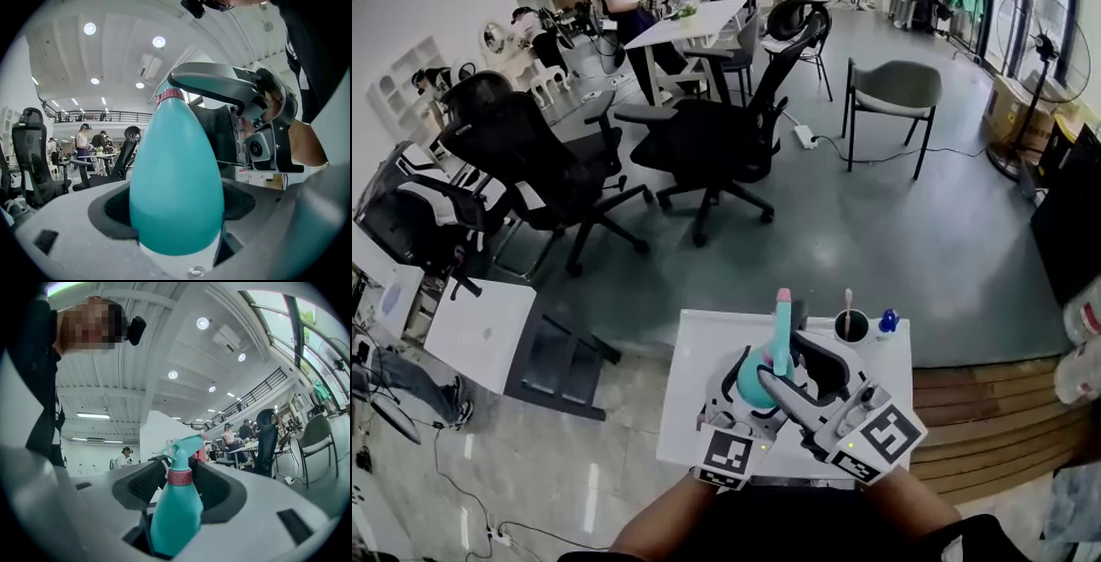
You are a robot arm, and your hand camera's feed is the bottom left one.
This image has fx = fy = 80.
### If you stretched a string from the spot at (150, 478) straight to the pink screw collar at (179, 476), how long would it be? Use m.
0.036

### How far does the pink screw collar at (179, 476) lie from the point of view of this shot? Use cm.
8.9

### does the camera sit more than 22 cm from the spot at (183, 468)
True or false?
false

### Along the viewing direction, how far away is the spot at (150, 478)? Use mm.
73

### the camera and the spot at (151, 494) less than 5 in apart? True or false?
true

